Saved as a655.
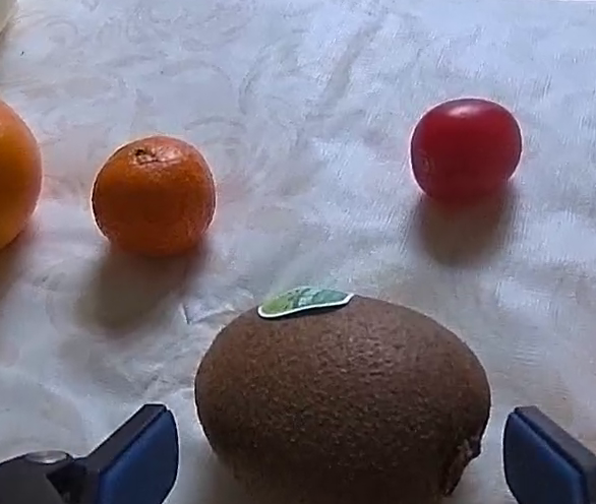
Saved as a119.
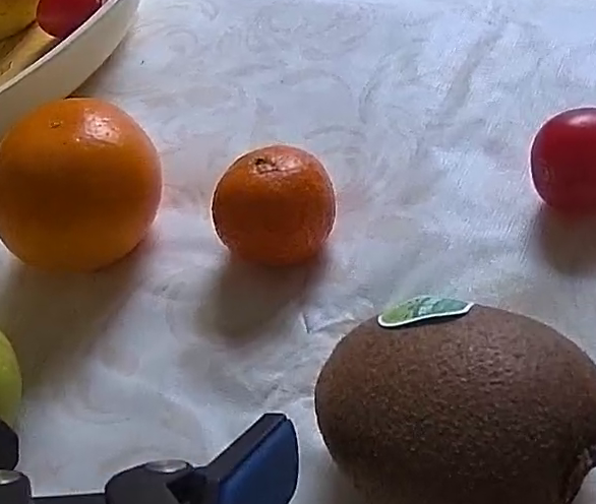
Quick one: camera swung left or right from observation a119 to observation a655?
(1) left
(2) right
2
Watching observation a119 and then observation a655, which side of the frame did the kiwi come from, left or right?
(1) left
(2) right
2
